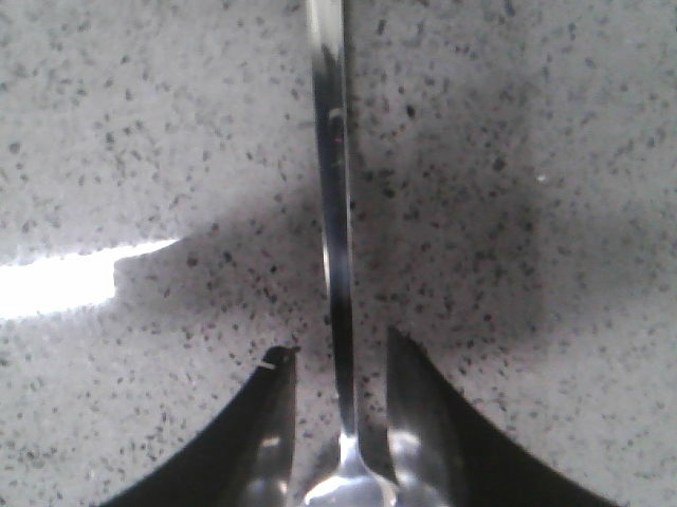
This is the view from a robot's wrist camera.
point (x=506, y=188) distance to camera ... 13.8 cm.
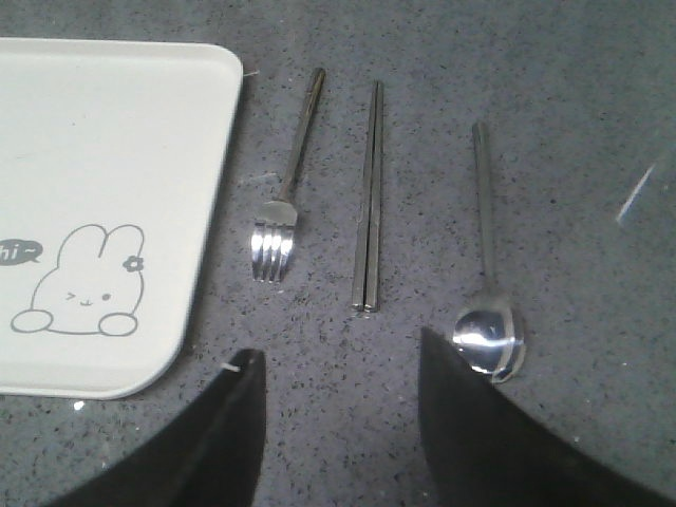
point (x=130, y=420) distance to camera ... 25.4 cm.
